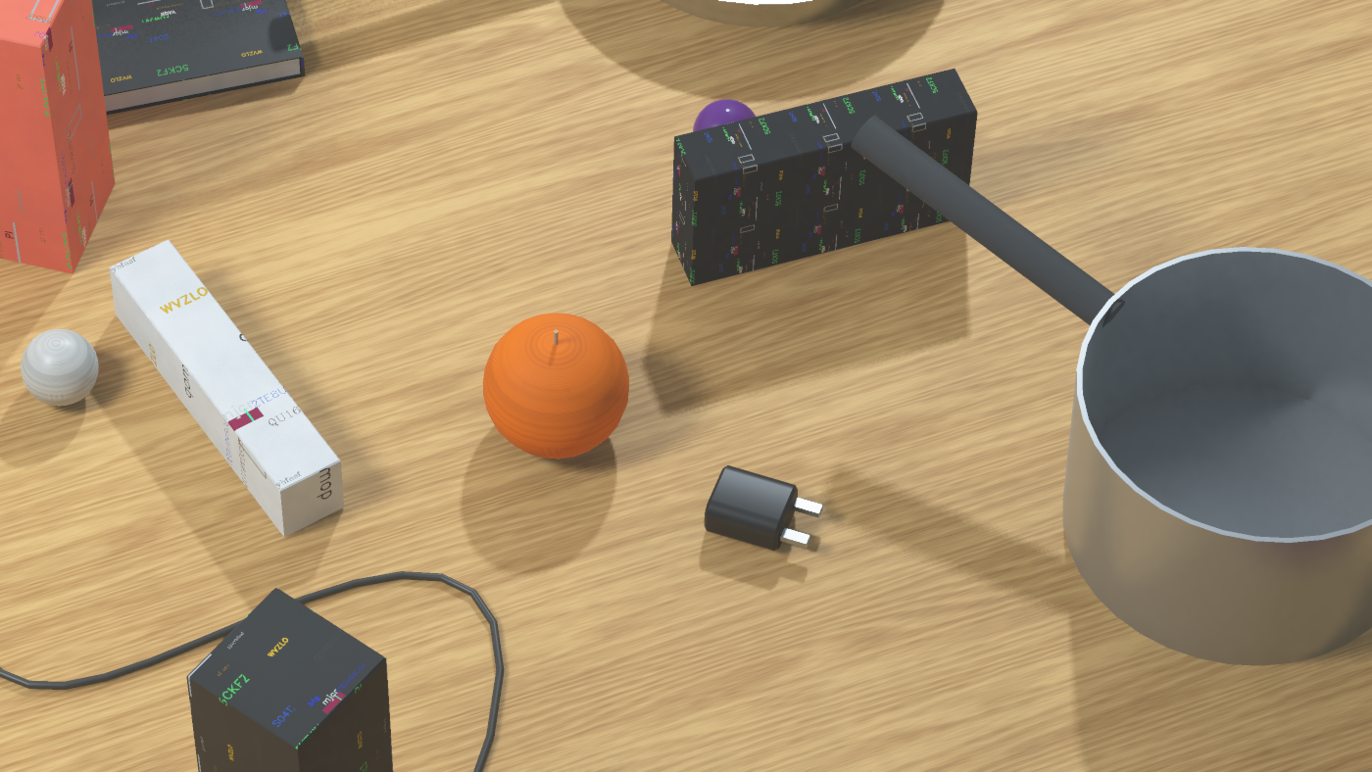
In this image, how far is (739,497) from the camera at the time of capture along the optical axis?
2308mm

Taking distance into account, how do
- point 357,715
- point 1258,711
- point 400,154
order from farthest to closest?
point 400,154
point 1258,711
point 357,715

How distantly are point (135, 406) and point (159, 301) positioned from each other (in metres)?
0.06

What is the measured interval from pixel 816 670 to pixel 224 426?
351mm

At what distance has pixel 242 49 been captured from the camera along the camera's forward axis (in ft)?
8.26

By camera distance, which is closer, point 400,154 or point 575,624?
point 575,624

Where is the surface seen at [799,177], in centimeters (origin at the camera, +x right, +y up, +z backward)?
(6.4, 11.7, -238.9)

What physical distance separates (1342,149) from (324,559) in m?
0.66

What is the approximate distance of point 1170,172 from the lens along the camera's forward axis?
249.5cm

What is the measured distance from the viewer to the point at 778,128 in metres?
2.39

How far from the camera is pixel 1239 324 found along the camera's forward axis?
7.719 ft

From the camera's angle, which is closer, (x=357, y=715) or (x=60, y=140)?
(x=357, y=715)

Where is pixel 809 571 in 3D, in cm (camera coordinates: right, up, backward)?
(6.7, -10.1, -230.8)

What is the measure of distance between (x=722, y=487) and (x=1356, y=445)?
358 mm

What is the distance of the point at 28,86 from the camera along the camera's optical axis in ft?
7.57

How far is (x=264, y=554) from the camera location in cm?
230.8

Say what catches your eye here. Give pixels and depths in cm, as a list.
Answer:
- plug (757, 509): 230.3 cm

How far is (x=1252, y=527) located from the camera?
7.639 feet
